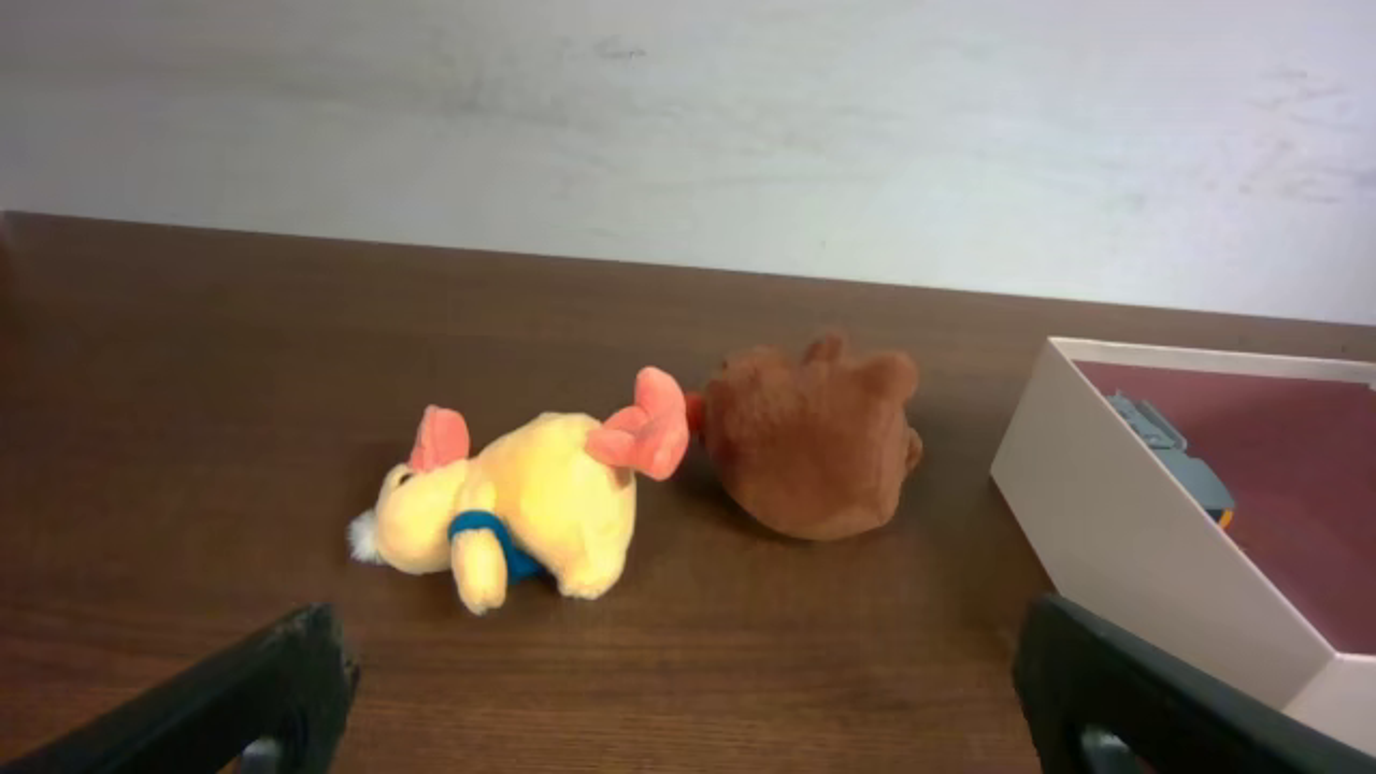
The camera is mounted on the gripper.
The brown plush toy seen at <796, 420> sits 12.9 in from the camera.
To grasp the brown plush toy seen at <796, 420>, the gripper must open about 4.1 in.
